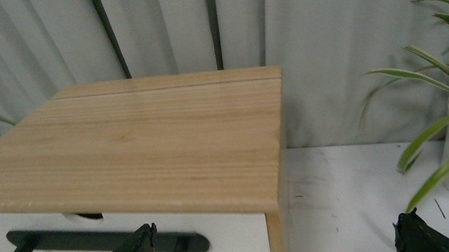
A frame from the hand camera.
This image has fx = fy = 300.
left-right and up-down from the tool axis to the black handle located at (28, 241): Left: 21.1 cm; down: 14.1 cm.
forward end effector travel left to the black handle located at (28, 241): 12.9 cm.
